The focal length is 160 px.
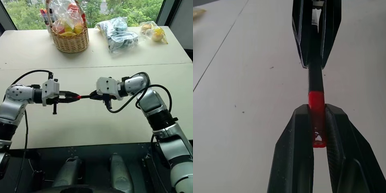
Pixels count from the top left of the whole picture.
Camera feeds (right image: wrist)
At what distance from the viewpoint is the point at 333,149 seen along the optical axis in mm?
70

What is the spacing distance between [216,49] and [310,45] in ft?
0.969

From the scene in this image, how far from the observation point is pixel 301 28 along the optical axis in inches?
4.56

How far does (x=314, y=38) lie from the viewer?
0.125 metres

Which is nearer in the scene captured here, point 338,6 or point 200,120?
point 338,6

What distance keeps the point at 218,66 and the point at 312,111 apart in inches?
10.58

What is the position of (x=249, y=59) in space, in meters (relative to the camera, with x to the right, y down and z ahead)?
(-0.070, -0.065, 0.287)

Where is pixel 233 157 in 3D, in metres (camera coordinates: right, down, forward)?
(-0.061, 0.067, 0.176)

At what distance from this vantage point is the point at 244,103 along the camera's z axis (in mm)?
223

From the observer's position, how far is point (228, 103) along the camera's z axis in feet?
0.767

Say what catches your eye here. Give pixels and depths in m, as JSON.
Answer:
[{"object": "marker", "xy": [315, 78], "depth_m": 0.108}, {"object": "cap", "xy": [317, 105], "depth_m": 0.095}]

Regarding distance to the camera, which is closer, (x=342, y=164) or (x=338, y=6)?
(x=342, y=164)

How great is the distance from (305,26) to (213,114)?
0.181 metres

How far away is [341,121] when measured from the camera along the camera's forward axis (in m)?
0.072

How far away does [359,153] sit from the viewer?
6.0 cm

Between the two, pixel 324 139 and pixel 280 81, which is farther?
pixel 280 81

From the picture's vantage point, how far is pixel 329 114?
8.1 centimetres
